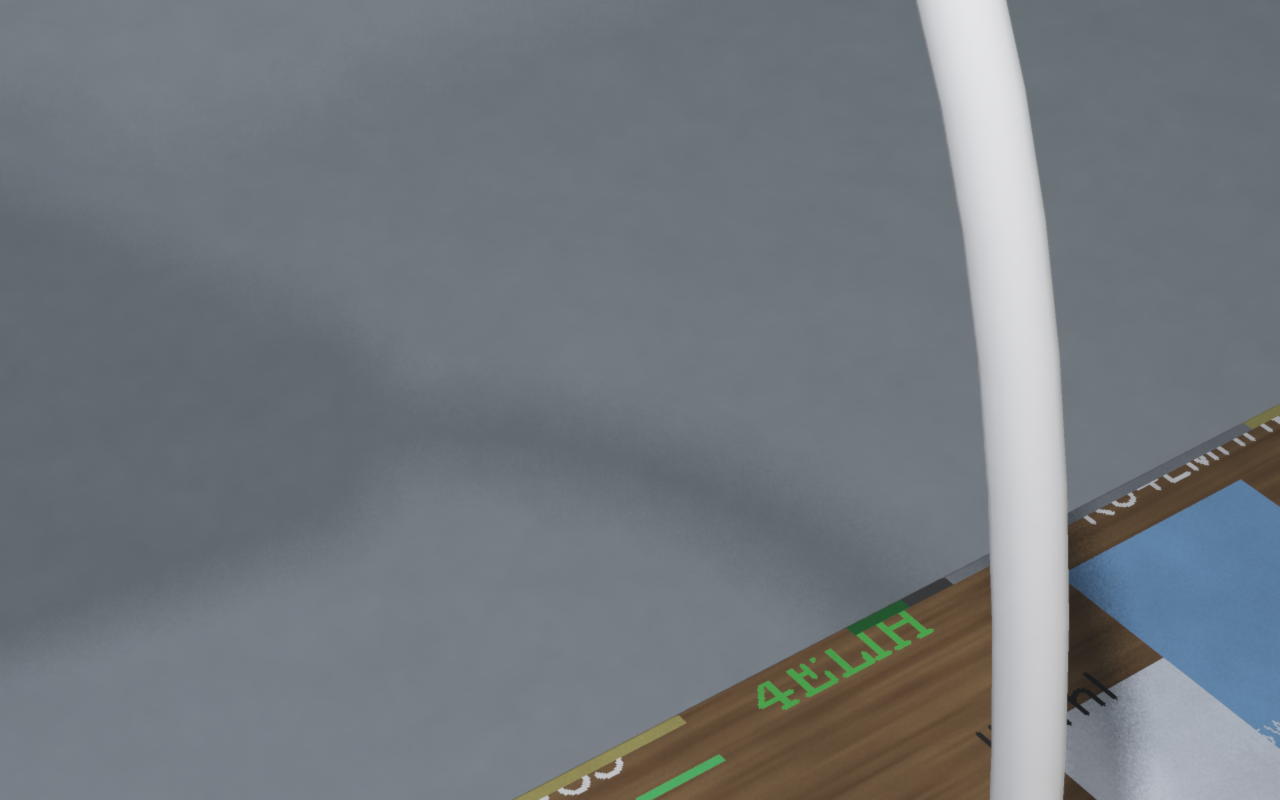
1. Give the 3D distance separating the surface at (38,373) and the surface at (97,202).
0.208 meters
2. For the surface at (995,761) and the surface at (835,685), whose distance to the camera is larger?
It's the surface at (835,685).
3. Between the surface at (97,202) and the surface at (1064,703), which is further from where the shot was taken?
The farther one is the surface at (97,202).
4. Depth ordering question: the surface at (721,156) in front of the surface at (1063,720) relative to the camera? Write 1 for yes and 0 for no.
0
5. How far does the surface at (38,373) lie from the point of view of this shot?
Roughly 1.737 meters from the viewpoint.
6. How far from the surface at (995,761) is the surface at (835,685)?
0.205 meters or so.
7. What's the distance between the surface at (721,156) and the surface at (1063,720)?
Close to 1.546 meters.
